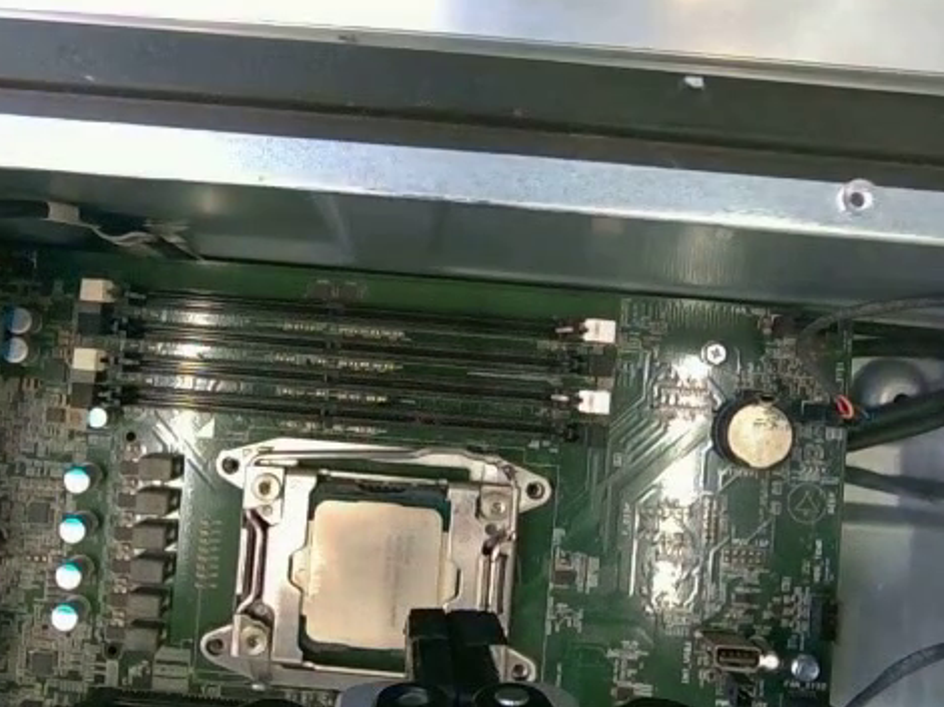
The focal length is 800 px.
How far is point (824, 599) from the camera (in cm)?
24.6
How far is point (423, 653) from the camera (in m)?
0.14
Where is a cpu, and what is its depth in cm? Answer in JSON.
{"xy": [373, 573], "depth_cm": 24.1}
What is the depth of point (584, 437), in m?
0.23
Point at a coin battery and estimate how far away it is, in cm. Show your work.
Pixel: (754, 433)
Edges: (724, 404), (782, 462)
Span in the image = √((782 − 724)² + (462 − 404)²) = 82 px
Physical span ≈ 2.4 cm
Distance = focal length × physical span / span in the image = 800 × 2.4 / 82 = 23.4 cm
